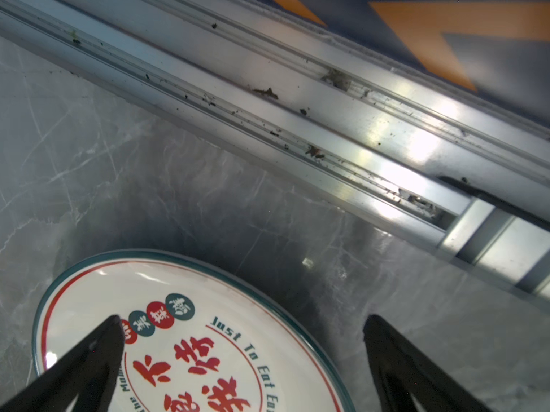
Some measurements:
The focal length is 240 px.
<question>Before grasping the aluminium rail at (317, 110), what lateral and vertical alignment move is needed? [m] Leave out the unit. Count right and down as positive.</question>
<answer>[0.036, -0.068]</answer>
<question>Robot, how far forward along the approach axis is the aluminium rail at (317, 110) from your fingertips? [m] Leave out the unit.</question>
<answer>0.054</answer>
